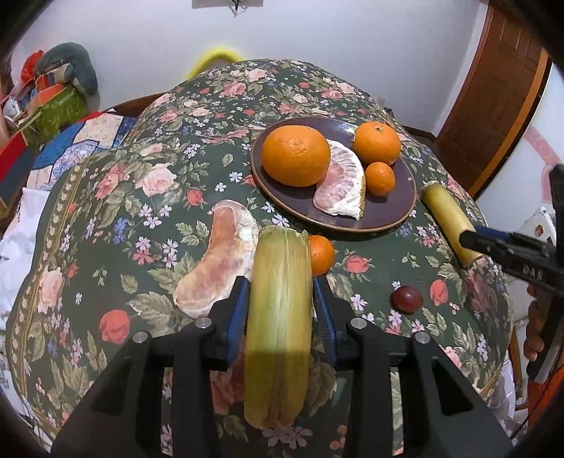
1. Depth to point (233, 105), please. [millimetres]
397 mm.
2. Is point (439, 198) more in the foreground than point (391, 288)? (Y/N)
N.
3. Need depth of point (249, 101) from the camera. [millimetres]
409 mm.
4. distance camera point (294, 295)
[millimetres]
100 mm.
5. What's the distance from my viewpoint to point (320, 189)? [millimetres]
203 mm.
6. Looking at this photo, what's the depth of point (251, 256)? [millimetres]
139 mm.
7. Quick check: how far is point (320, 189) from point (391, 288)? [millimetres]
111 mm.
